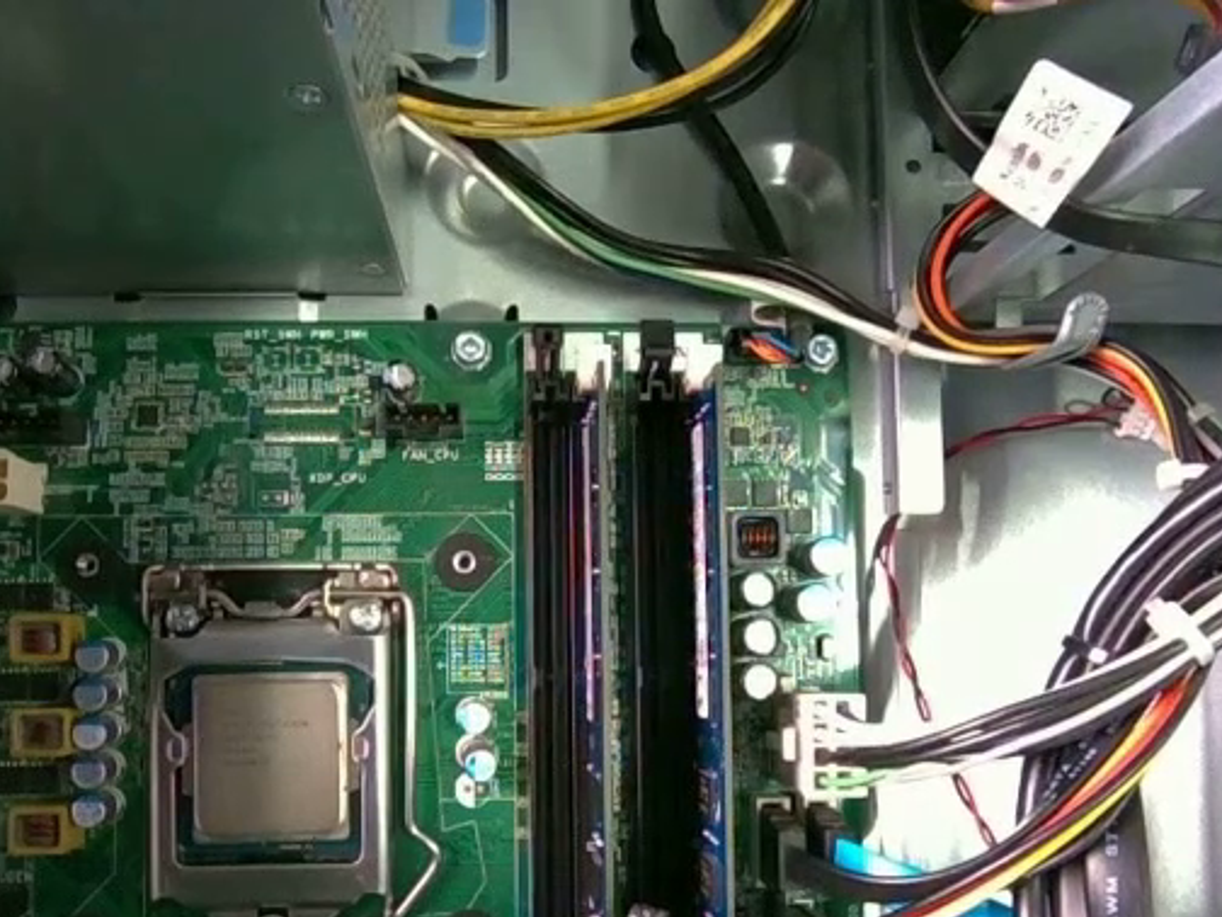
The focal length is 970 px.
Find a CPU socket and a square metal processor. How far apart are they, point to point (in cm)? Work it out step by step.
CPU socket: pixel (280, 665), depth ≈ 18.8 cm
Square metal processor: pixel (270, 728), depth ≈ 18.6 cm
Gap in the image plane ≈ 1.2 cm
Depth gap = 18.8 - 18.6 = 0.2 cm
Straight-line distance = √(gap in the image plane² + depth gap²) = √(1.2² + 0.2²) = 1.2 cm
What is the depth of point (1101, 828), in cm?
14.6
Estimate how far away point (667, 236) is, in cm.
21.1
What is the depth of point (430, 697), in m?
0.19
